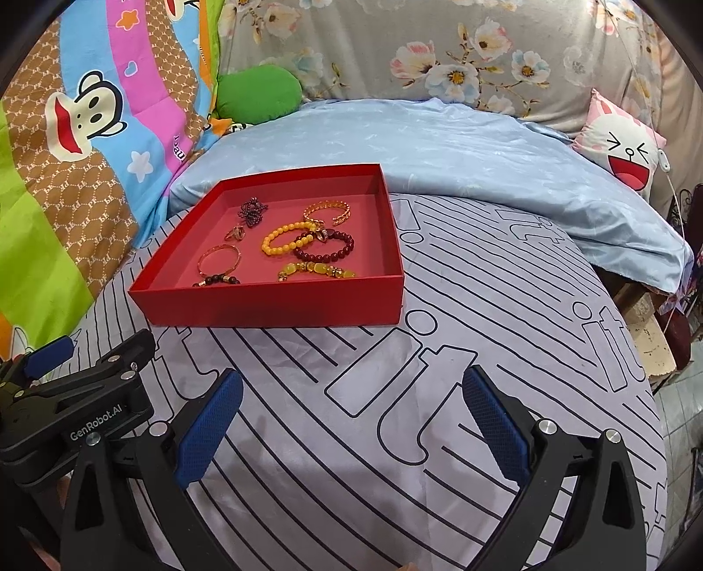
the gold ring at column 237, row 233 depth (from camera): 310 millimetres
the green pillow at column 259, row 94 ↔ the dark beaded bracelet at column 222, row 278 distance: 880 millimetres
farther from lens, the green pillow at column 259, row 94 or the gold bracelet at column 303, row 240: The green pillow
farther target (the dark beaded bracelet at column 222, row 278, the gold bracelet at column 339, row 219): The gold bracelet
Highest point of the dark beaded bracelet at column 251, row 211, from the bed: 18 millimetres
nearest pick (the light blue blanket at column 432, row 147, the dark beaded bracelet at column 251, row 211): The dark beaded bracelet
